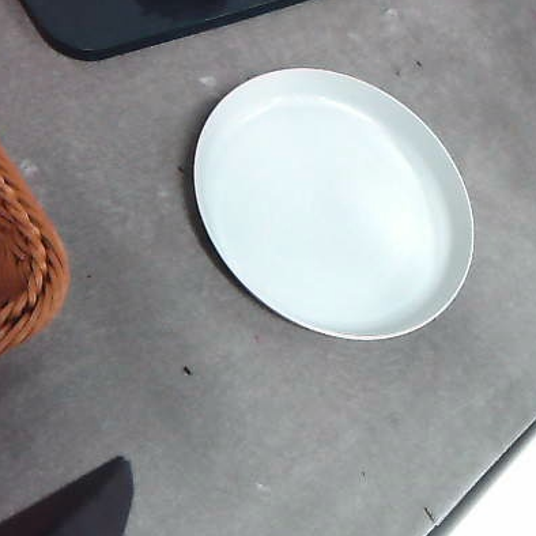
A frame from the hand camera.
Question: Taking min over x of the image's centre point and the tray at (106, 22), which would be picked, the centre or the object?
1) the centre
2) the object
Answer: 2

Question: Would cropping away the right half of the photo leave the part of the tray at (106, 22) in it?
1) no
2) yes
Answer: 2

